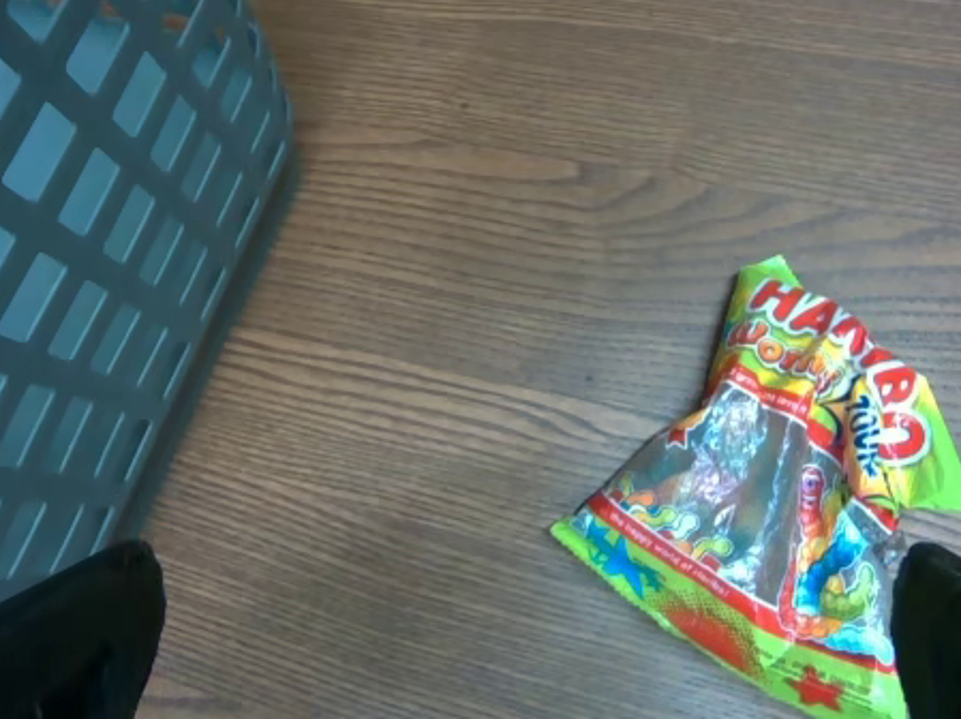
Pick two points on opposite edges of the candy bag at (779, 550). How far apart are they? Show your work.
True size ≈ 13.4 cm
Edges: (707, 650), (912, 370)
Apparent size = √((912 - 707)² + (650 - 370)²) = 347 px
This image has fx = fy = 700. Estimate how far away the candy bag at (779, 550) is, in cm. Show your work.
Distance from the camera = focal length · true size / apparent size = 700 · 13.4 / 347 = 27.0 cm
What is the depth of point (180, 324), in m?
0.28
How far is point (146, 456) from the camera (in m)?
0.29
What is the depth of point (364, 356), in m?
0.34
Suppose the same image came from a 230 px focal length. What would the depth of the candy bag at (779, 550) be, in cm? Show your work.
Distance from the camera = focal length · true size / apparent size = 230 · 13.4 / 347 = 8.9 cm
